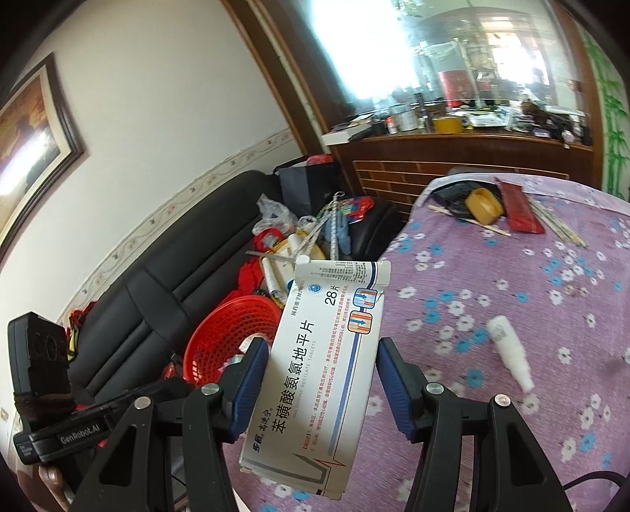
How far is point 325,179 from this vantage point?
1.16 meters

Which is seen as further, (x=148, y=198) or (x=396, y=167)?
(x=148, y=198)

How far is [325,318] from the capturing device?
0.12 meters

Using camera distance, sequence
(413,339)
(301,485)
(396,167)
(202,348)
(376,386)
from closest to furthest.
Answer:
(301,485)
(376,386)
(413,339)
(202,348)
(396,167)

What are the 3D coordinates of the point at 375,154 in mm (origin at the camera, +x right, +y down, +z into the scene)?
(249, -551, 960)

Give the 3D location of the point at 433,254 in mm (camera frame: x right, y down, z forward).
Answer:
(197, -41, 384)

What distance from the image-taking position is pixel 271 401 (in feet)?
0.33

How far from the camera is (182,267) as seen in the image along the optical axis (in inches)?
41.24

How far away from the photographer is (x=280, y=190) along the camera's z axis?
1252mm

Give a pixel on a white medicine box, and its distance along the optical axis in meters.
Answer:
(315, 374), 0.107 meters

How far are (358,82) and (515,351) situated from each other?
1295 mm

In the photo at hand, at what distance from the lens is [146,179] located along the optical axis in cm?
100.5

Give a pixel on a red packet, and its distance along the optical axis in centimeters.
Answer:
[520,213], 32.5 centimeters

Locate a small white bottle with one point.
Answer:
(510,351)

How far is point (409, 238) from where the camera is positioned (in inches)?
17.02

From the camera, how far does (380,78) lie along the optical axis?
0.82 metres

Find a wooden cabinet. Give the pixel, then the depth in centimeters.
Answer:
(453, 158), 67.8 centimeters

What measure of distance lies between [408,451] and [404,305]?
0.659 feet

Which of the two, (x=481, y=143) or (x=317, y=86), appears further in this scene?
(x=317, y=86)

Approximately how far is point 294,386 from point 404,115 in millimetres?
1014

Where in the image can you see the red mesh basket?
(221, 327)

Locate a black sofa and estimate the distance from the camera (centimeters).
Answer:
[165, 284], 100.1 centimeters

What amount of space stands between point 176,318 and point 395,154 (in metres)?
1.22
